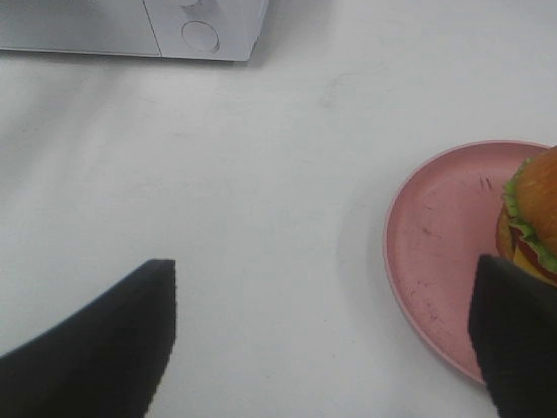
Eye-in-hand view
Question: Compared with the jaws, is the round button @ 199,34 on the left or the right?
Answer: left

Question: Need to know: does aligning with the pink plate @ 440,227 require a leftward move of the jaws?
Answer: no

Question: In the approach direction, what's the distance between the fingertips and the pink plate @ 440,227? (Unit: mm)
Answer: 253 millimeters

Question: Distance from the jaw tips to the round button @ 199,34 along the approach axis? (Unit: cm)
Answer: 41.2 centimeters

